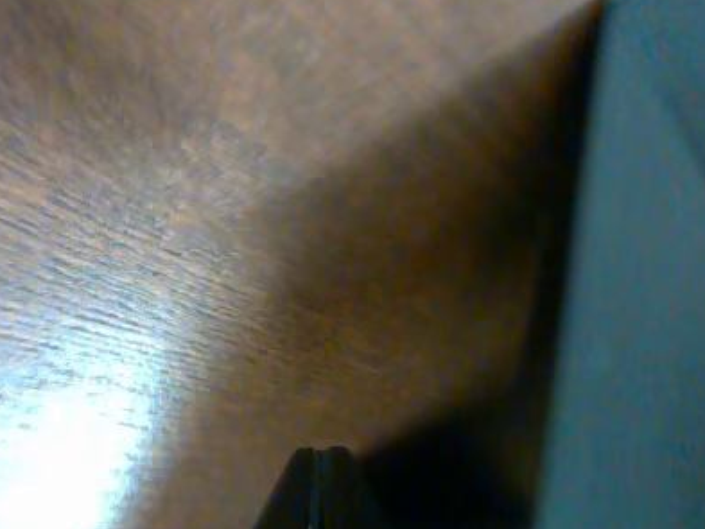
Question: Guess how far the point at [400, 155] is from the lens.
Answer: Roughly 14.0 cm.

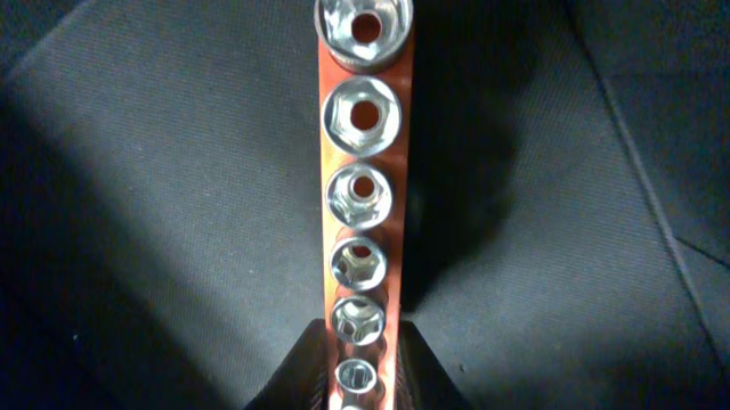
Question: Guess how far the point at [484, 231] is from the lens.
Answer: Roughly 9.3 cm.

